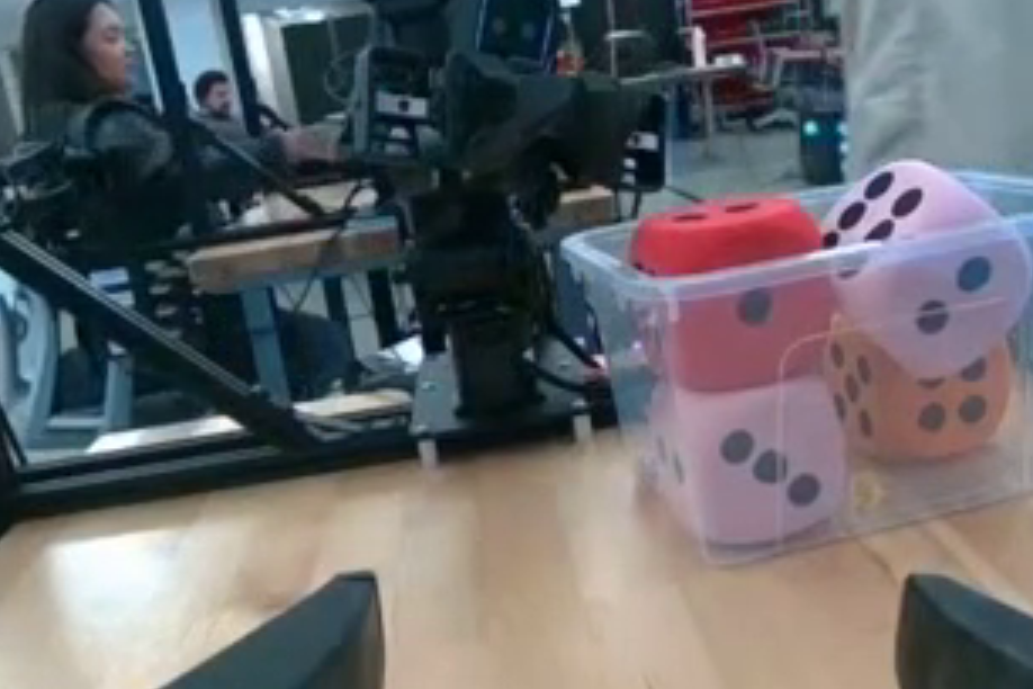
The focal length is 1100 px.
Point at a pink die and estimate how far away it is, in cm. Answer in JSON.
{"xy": [936, 295], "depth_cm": 50.8}
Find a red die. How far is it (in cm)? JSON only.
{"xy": [734, 339], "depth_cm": 50.1}
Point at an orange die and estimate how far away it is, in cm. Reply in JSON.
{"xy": [913, 420], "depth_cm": 53.8}
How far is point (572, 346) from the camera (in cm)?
77.3
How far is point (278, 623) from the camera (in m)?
0.091
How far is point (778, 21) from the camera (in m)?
5.003
